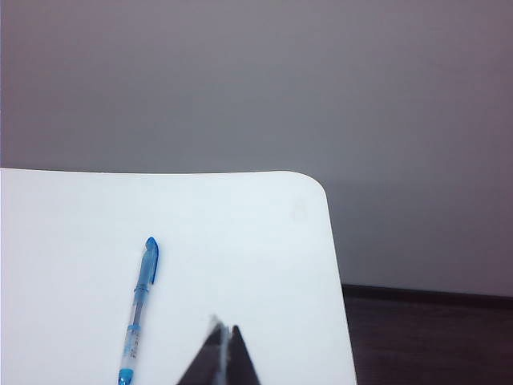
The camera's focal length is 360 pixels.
Work out how far the gripper fingertips are from the cap located at (150,258). No need to be exact. Answer in a sentence.
=> From the end effector fingertips to the cap located at (150,258) it is 11 inches.
Sideways distance, fingertips to the pen located at (138,311)? No need to be exact. Answer in a sentence.
=> Taken left-right from the claw, the pen located at (138,311) is located 4 inches to the left.
From the tips of the fingers, how far forward along the approach axis is the pen located at (138,311)? No need to be exact. Answer in a sentence.
=> The pen located at (138,311) lies ahead of the gripper tips, along the gripper axis, by 6 inches.
